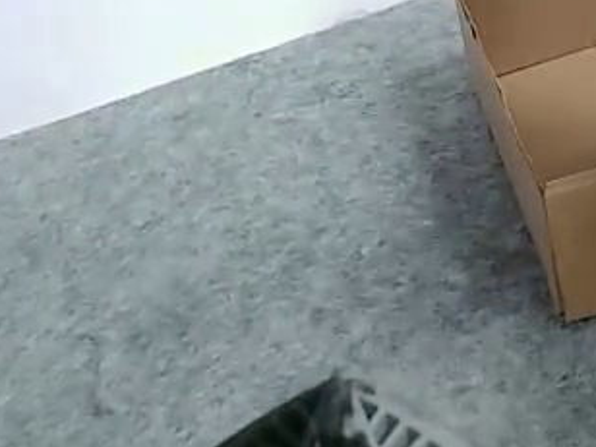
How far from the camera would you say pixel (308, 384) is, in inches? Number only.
11
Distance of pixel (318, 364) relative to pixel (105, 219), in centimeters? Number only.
14
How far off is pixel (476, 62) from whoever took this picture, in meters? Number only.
0.32
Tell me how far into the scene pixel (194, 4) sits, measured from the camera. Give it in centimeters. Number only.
44
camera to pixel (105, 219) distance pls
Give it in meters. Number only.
0.38
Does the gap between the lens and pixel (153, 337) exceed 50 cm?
No
